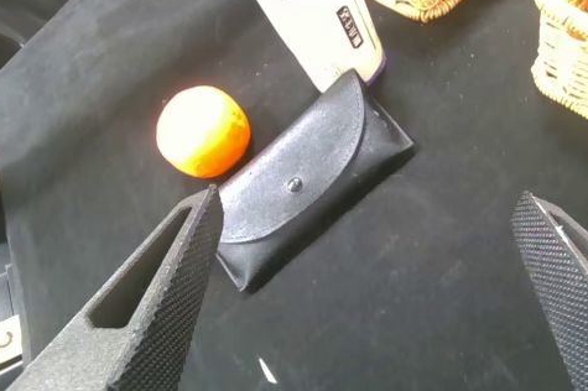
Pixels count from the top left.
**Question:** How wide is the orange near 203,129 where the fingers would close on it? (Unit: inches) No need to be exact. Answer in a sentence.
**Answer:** In reality, the orange near 203,129 is 3 inches wide.

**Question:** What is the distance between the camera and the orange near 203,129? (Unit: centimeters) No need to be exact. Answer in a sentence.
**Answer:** The camera sees the orange near 203,129 at a depth of 31 centimeters.

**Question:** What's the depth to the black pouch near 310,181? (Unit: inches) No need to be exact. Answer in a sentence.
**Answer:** Along the camera's viewing axis, the black pouch near 310,181 is 11 inches out.

